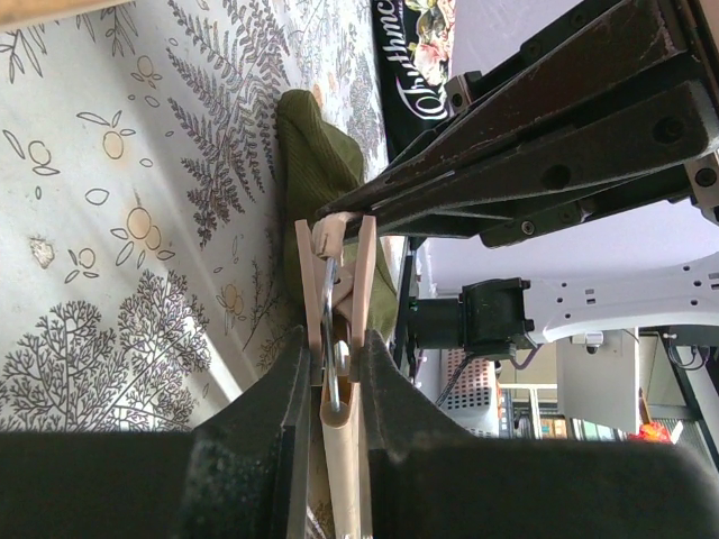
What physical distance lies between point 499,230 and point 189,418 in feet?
0.483

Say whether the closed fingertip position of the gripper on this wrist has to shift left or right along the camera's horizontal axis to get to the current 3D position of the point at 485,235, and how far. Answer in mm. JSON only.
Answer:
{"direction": "right", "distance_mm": 64}

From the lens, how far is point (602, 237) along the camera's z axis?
2.788 feet

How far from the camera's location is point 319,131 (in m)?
0.262

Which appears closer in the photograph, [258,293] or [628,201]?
[628,201]

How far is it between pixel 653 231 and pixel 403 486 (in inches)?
36.89

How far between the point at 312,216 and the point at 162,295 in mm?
115

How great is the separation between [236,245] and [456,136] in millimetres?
103

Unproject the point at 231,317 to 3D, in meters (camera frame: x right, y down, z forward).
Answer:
(-0.053, 0.020, 0.200)

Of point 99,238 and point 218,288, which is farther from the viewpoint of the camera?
point 218,288

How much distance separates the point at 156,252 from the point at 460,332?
0.464m

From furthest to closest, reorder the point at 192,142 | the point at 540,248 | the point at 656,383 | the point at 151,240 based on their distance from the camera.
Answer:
the point at 656,383 > the point at 540,248 > the point at 192,142 > the point at 151,240

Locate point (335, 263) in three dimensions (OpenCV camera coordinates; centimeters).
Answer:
(-0.7, -0.2, 14.5)

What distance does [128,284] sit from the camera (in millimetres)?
142

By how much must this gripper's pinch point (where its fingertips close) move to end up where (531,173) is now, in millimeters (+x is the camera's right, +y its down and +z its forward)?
(63, -52, 9)

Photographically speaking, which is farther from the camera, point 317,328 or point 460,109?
point 460,109

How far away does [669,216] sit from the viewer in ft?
2.643

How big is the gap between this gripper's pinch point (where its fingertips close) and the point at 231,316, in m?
0.069

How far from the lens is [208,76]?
19.3 centimetres

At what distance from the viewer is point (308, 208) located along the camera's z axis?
25.8cm

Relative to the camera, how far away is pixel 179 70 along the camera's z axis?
0.570 feet

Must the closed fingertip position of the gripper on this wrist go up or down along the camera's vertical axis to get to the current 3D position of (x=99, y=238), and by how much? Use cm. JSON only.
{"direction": "up", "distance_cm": 3.0}

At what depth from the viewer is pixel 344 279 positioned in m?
0.140

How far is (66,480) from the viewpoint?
0.101 ft

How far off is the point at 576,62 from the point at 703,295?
405 mm

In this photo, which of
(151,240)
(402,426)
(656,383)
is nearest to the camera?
(402,426)

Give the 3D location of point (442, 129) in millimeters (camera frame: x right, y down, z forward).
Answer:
(37, -63, 219)
